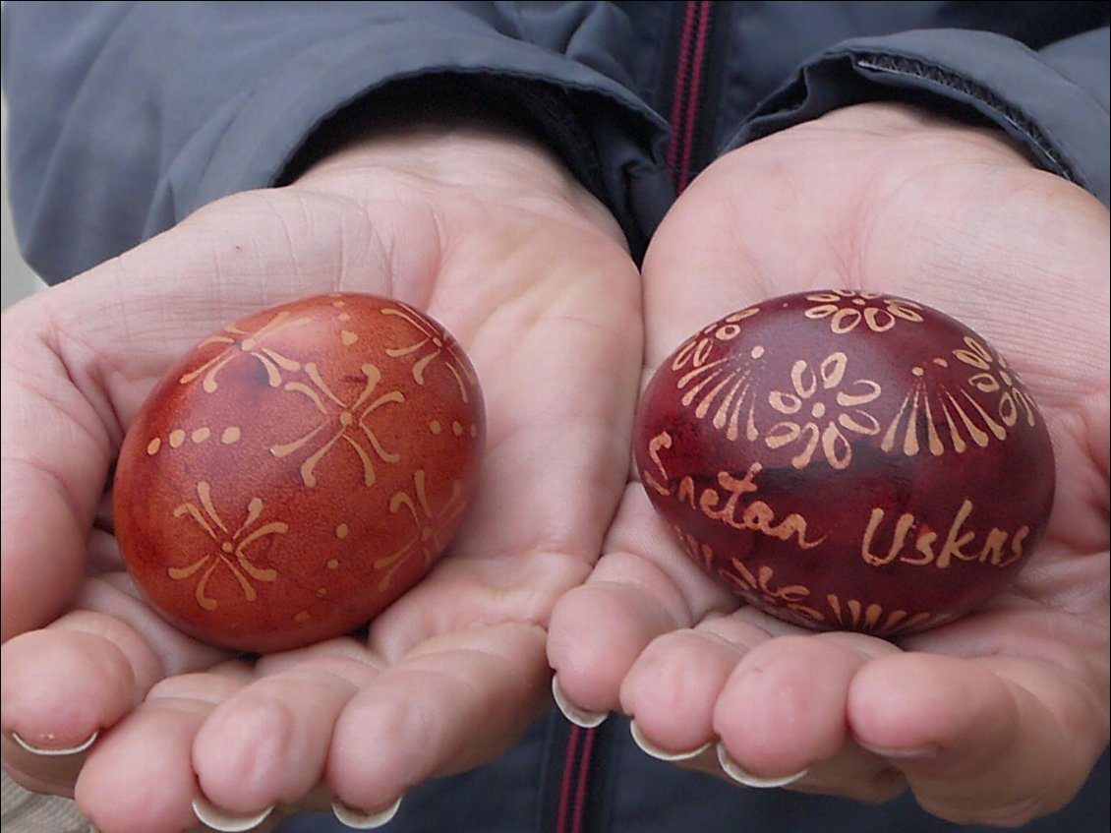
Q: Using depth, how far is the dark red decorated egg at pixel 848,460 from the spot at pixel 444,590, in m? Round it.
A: 0.06 m
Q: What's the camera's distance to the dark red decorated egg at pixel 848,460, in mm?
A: 234 mm
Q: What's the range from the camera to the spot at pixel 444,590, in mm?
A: 251 mm
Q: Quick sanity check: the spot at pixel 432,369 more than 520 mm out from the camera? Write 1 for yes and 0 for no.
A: 0
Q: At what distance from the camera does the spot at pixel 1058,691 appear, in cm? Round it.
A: 22 cm
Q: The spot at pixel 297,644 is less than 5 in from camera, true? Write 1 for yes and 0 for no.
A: 0
